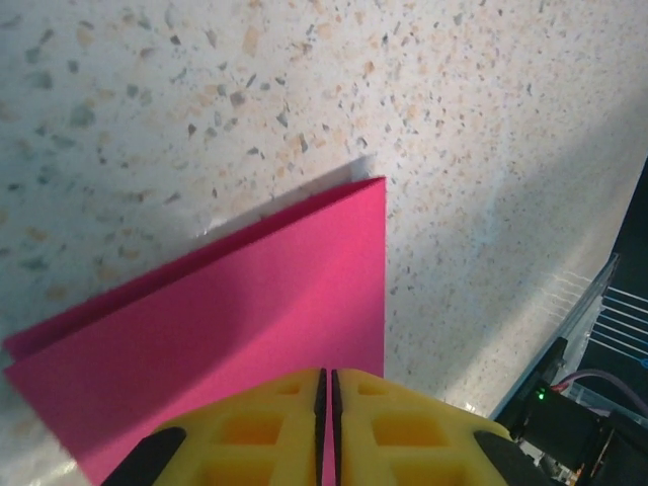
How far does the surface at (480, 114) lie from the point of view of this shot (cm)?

15.4

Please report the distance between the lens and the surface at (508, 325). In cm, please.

29.5

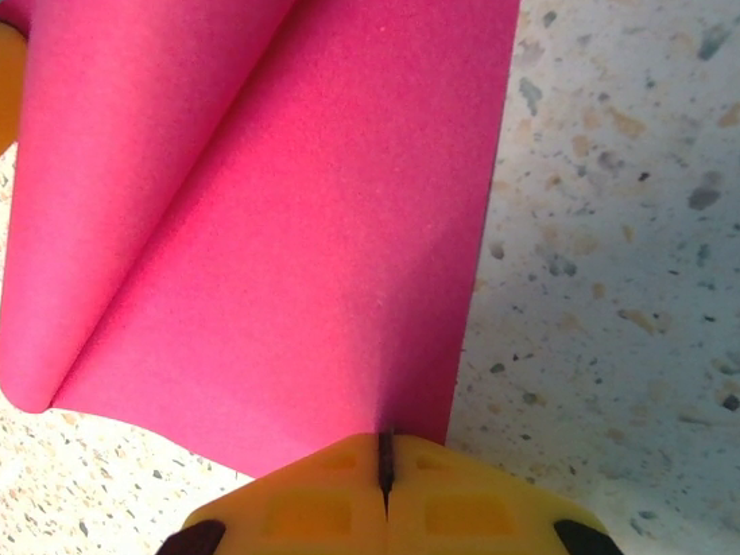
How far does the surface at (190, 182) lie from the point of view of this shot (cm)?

9.0

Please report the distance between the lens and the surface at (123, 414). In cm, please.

12.5

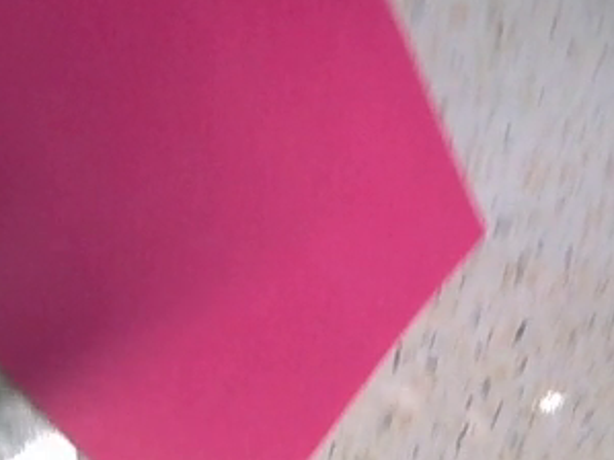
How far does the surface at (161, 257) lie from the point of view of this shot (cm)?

13.1

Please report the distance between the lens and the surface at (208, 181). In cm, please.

13.6

